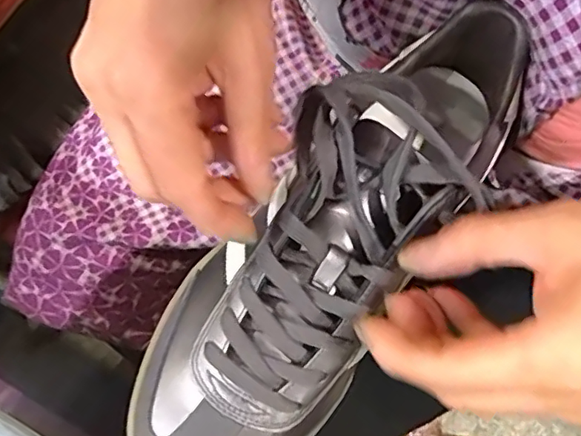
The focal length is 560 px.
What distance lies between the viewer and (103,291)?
454 millimetres

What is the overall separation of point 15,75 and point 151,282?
558mm

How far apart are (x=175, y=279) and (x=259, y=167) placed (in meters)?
0.272

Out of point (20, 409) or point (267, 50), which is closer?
point (267, 50)

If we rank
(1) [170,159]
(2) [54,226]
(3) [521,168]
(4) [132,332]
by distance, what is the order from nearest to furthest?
(1) [170,159], (3) [521,168], (2) [54,226], (4) [132,332]

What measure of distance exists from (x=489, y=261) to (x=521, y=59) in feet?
0.392

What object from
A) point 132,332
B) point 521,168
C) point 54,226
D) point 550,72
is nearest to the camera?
point 550,72

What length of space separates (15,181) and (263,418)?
82.6 centimetres

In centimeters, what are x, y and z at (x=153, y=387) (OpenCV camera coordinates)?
(-6.1, 7.6, 25.1)

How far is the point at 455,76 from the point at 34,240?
1.085 feet

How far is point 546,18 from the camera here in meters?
0.211

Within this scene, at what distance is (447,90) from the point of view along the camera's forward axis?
32.3 cm

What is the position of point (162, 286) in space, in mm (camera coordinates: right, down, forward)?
(-106, 58, 471)

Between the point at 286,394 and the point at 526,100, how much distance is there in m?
0.185

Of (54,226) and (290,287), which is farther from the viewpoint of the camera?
(54,226)

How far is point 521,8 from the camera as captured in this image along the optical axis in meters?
0.221

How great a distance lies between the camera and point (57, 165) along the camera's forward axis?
451 mm

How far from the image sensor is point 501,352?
0.538 feet

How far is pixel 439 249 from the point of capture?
0.197 m

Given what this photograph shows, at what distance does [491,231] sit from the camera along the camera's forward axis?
0.188m

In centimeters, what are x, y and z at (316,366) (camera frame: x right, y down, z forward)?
(1.1, 6.2, 22.9)

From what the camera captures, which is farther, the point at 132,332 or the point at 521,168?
the point at 132,332

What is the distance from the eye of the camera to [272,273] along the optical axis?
0.235 m
